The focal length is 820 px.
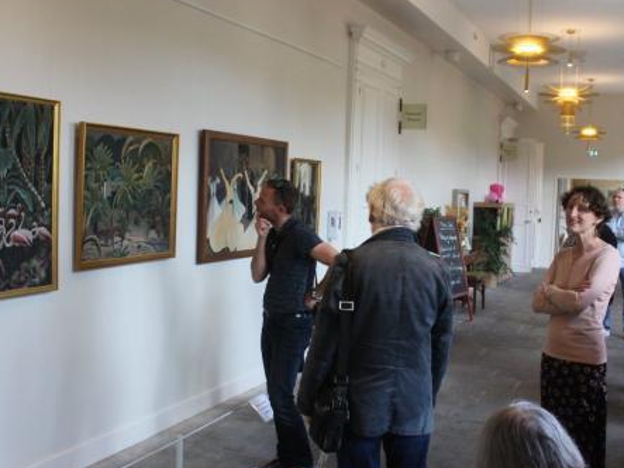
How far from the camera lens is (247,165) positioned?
21.4 feet

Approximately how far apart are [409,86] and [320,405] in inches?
337

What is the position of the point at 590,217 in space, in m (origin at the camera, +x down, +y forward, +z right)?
(-0.08, 4.08, 1.38)

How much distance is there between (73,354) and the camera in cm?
468

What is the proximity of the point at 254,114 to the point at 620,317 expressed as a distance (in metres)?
7.42

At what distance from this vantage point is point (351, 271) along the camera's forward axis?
2959mm

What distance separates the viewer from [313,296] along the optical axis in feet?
14.7

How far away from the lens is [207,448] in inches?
204

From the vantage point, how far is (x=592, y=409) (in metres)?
4.04

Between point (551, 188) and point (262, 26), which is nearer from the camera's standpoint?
point (262, 26)

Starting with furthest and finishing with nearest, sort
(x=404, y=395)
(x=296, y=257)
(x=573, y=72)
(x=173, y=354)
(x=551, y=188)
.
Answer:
(x=551, y=188) > (x=573, y=72) > (x=173, y=354) > (x=296, y=257) > (x=404, y=395)

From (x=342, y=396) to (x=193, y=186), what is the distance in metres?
3.18

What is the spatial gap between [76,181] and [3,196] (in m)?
0.62

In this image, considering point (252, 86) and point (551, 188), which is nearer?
point (252, 86)

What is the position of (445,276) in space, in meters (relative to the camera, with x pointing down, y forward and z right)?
(0.16, 3.04, 0.49)

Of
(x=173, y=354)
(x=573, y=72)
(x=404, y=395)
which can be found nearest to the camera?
(x=404, y=395)

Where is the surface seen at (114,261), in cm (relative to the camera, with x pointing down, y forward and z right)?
(17, 494, -119)

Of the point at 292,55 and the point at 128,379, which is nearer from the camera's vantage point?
the point at 128,379

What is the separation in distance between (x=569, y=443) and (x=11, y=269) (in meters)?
3.04

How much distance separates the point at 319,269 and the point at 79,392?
383 cm

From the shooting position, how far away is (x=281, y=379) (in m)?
4.42

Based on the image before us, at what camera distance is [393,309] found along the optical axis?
9.63ft

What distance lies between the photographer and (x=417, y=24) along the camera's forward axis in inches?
405
